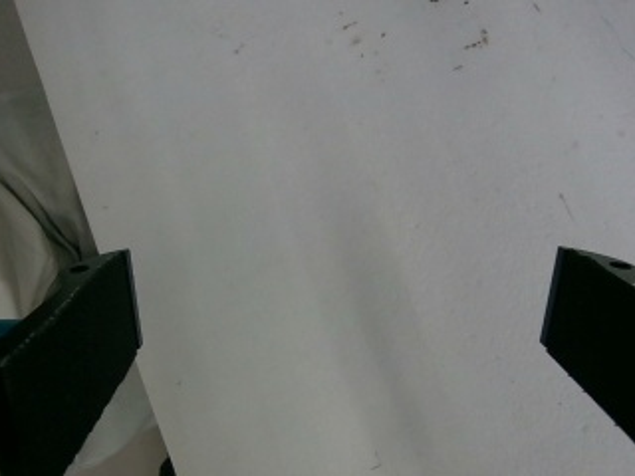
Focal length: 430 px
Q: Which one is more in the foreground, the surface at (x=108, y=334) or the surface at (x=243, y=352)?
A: The surface at (x=108, y=334).
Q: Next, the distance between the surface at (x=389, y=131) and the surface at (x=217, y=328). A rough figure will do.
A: 14 cm.
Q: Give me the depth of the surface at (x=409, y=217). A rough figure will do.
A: 23 cm.
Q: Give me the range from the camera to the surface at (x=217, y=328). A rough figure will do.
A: 23 cm.
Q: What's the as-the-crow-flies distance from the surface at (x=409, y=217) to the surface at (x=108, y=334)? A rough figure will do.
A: 17 cm.
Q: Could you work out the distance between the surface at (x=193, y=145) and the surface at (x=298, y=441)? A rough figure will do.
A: 17 cm.
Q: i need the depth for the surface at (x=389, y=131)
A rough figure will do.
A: 23 cm.
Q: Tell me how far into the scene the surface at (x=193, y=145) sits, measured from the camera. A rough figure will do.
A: 24 cm.
